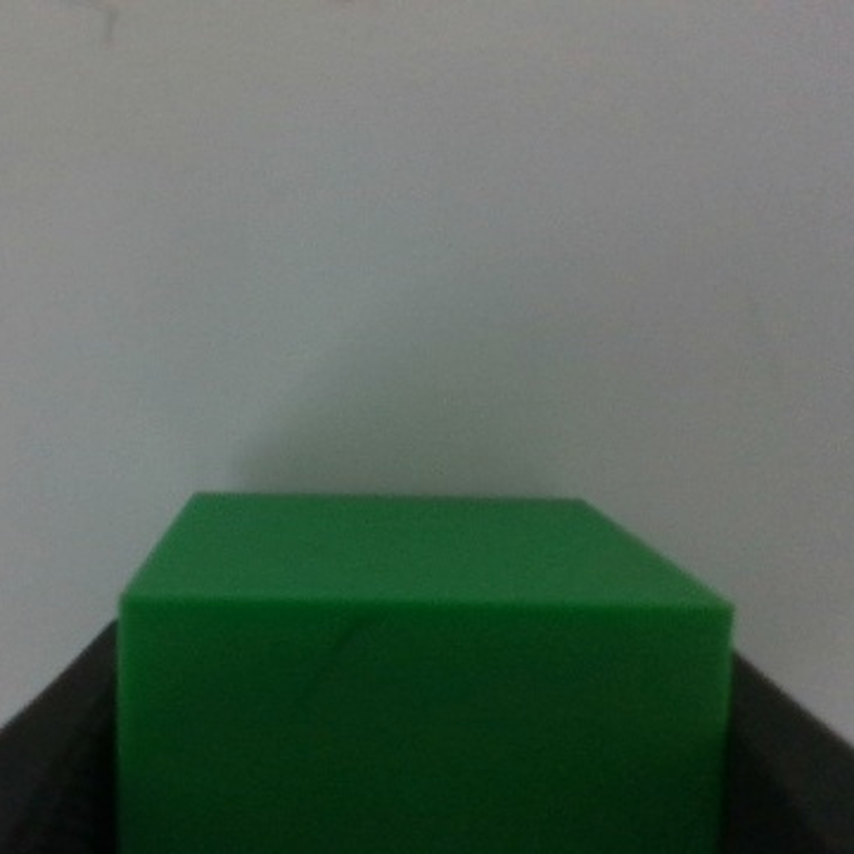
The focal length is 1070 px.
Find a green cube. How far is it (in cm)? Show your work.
Location: (428, 667)
Edge pixels: (119, 673), (729, 673)
Size in pixels = 729 - 119 = 610 px
Real size ≈ 5.1 cm
Distance = focal length × real size / size in pixels = 1070 × 5.1 / 610 = 8.9 cm
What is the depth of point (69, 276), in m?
0.136
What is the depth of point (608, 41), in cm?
13.3
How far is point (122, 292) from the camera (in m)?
0.136
